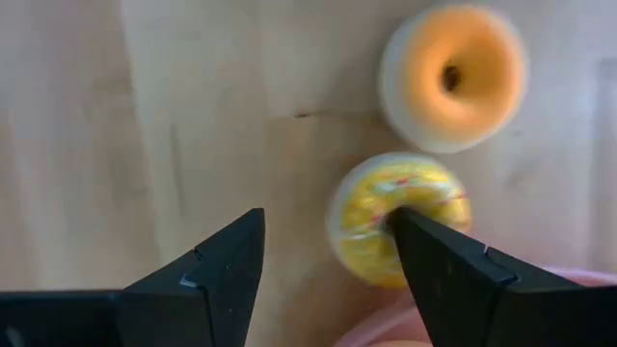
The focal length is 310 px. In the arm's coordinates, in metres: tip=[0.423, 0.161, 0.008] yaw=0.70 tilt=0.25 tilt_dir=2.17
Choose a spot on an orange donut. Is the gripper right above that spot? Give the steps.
Orange donut: pixel (453, 78)
Where the gripper would land: (336, 226)
Gap right in the image ~ 0.036 m
Gap up in the image ~ 0.049 m
Image right, in the arm's axes = (cos(yaw), sin(yaw)) = (cos(0.70), sin(0.70)) = (0.765, 0.644)
Image up, in the arm's axes = (-sin(yaw), cos(yaw)) = (-0.644, 0.765)
Move = gap right * image right + gap up * image up = 0.036 * (0.765, 0.644) + 0.049 * (-0.644, 0.765) = (-0.004, 0.061) m
Goal = tip + move = (0.423, 0.161) + (-0.004, 0.061) = (0.419, 0.222) m
Length of the move = sqrt((-0.004)**2 + 0.061**2) = 0.061 m
Lined up (within 0.02 m)? 0.061 >= 0.02, so no
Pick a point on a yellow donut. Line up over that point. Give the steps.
Yellow donut: pixel (387, 226)
Where the gripper would land: (336, 226)
Gap right in the image ~ 0.015 m
Gap up in the image ~ 0.001 m
Image right, in the arm's axes = (cos(yaw), sin(yaw)) = (cos(0.70), sin(0.70)) = (0.765, 0.644)
Image up, in the arm's axes = (-sin(yaw), cos(yaw)) = (-0.644, 0.765)
Move = gap right * image right + gap up * image up = 0.015 * (0.765, 0.644) + 0.001 * (-0.644, 0.765) = (0.011, 0.010) m
Goal = tip + move = (0.423, 0.161) + (0.011, 0.010) = (0.434, 0.171) m
Length of the move = sqrt(0.011**2 + 0.010**2) = 0.015 m
Lined up to begin with (within 0.02 m)? 0.015 < 0.02, so yes
